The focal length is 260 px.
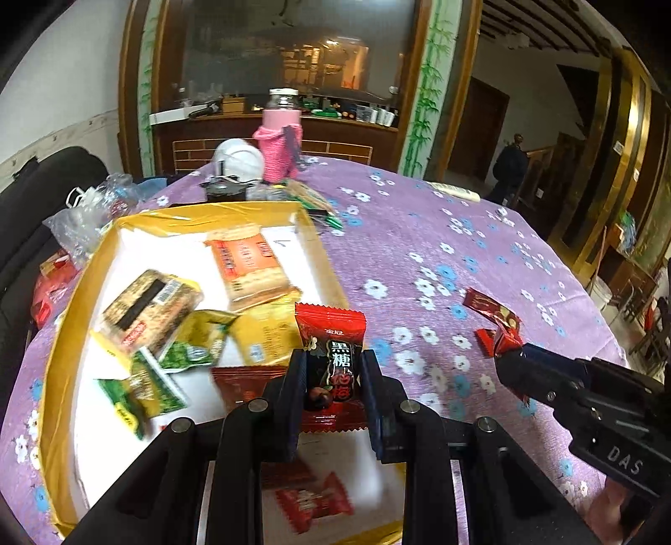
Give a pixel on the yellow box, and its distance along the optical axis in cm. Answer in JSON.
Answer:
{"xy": [310, 252], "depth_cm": 25.5}

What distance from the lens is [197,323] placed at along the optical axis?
0.16 m

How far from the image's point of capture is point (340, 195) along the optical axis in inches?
17.14

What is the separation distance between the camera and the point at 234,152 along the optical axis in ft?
1.18

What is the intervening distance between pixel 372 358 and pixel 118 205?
1.08 meters

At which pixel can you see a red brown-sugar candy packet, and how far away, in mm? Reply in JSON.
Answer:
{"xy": [331, 348], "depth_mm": 114}

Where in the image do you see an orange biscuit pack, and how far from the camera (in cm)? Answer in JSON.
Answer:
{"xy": [248, 268], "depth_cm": 22.2}

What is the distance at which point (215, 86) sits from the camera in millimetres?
936

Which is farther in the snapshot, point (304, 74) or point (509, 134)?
point (509, 134)

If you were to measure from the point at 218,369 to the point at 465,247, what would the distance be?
0.39m

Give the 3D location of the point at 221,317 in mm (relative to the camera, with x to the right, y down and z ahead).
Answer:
(-80, 21, 175)

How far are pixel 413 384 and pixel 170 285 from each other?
0.22m

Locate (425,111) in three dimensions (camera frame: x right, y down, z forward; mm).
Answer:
(480, -914, 1026)

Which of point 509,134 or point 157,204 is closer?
point 157,204

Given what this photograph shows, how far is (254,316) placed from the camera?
18.2 cm

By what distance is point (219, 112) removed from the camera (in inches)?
39.72

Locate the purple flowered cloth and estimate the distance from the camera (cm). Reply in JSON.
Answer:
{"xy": [482, 235], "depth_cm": 43.0}

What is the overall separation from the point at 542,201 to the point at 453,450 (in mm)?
3498

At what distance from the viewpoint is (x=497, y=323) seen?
0.846 feet

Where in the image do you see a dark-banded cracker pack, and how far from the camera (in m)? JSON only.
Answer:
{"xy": [151, 306], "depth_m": 0.174}

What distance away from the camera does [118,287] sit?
19.9 centimetres

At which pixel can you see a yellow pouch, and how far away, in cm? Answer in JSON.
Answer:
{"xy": [264, 336], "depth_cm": 16.7}

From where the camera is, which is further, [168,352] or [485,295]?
[485,295]
